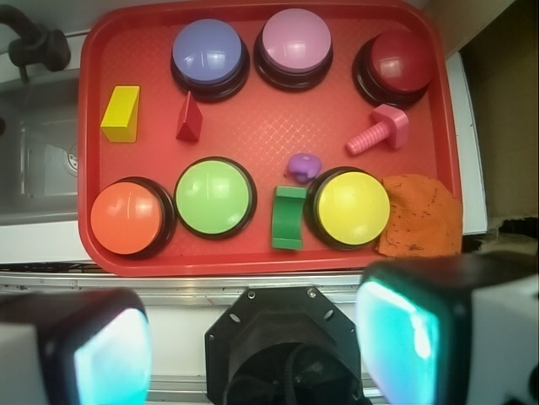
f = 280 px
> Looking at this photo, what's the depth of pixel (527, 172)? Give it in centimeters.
26.6
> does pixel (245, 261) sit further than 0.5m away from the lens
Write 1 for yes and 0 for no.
0
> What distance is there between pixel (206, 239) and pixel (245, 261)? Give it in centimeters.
4.9
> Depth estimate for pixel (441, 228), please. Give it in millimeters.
263
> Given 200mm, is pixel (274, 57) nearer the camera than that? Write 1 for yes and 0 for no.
0
